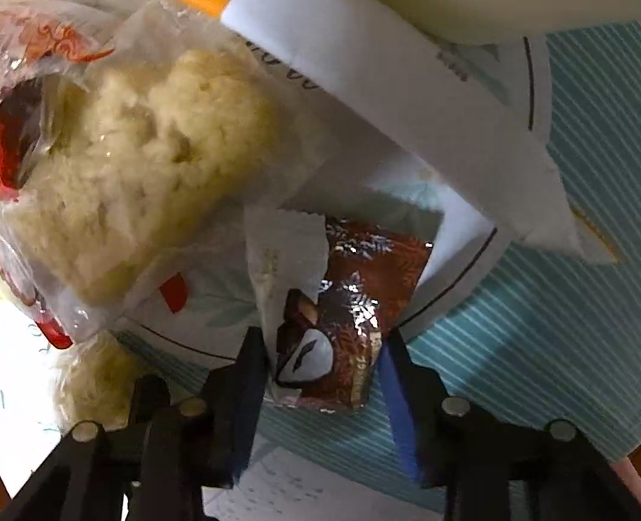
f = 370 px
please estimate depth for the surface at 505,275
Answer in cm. In this image, the depth of the surface at 505,275 is roughly 10.4 centimetres.
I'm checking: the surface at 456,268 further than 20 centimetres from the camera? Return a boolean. False
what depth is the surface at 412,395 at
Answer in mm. Looking through the camera, the surface at 412,395 is about 85 millimetres away.
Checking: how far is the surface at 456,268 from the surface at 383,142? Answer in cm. Taking depth into account, the surface at 456,268 and the surface at 383,142 are 4.3 centimetres apart.
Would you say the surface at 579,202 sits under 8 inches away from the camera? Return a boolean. True
